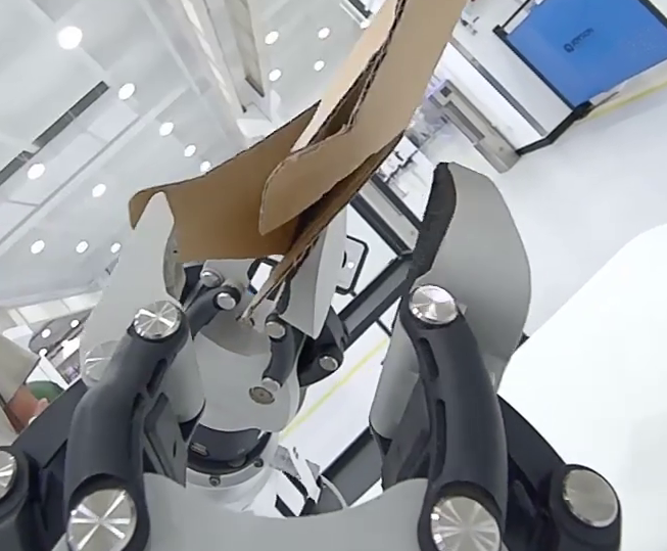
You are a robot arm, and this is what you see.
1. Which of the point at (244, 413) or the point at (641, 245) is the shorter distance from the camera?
the point at (244, 413)
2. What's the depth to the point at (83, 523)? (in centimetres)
6.1 cm
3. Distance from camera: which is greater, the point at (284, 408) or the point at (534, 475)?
the point at (284, 408)
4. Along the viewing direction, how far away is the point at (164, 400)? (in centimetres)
8.8 cm
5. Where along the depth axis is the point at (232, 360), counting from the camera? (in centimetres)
19.1 cm
